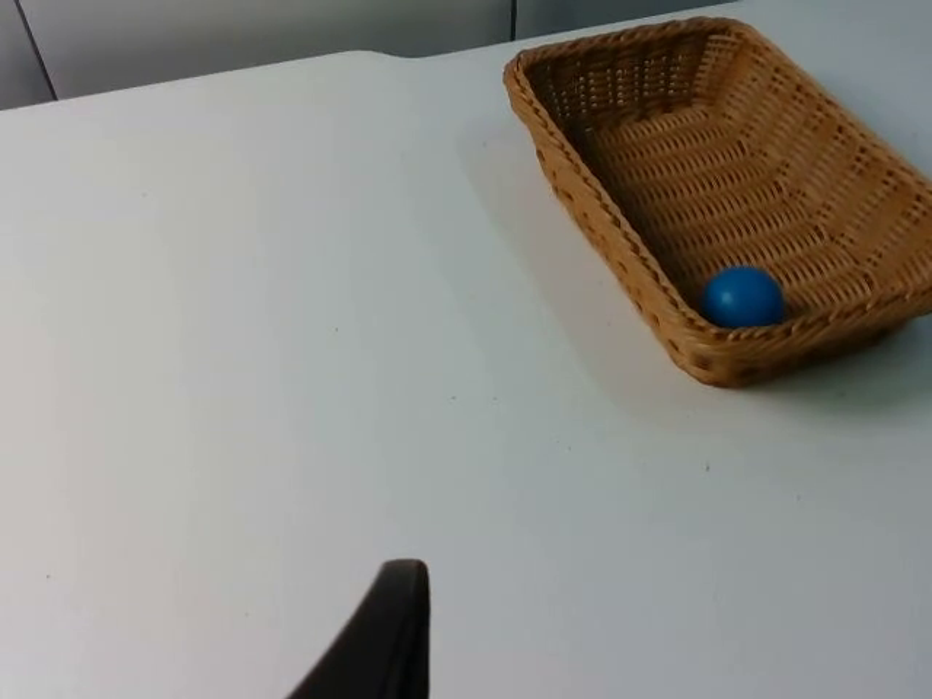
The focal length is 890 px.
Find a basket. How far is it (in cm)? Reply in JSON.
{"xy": [612, 241], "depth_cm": 50.3}
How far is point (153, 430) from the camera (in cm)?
48.2
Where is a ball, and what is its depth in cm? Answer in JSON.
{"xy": [743, 296], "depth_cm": 49.4}
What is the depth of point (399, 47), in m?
0.787
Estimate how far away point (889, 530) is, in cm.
43.6
